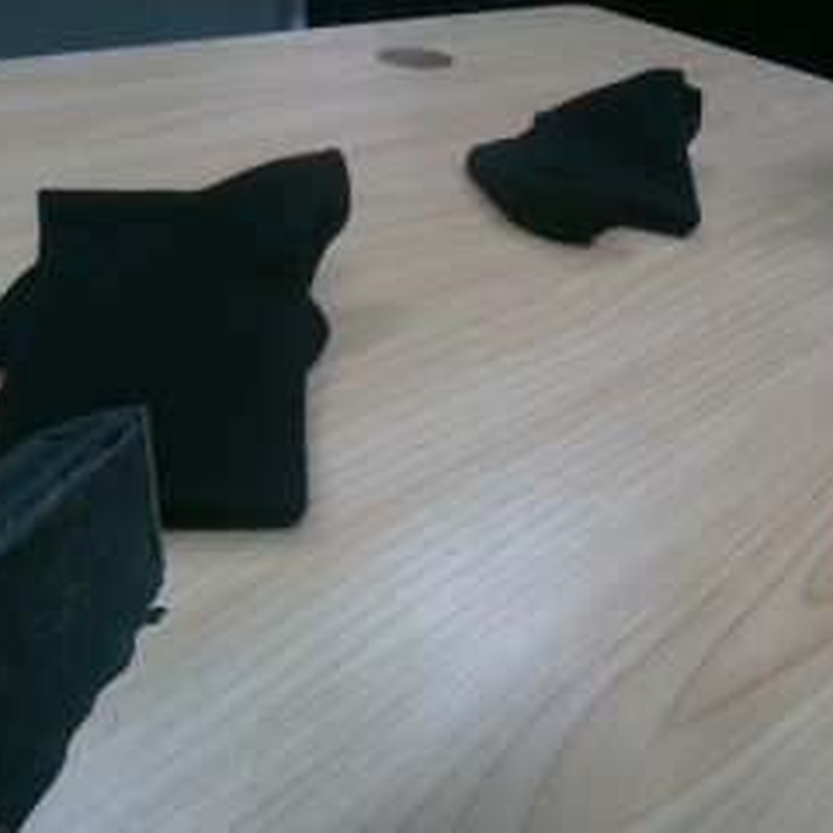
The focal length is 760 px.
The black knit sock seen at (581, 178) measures 9.1 cm across.
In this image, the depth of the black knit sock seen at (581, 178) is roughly 30.1 cm.
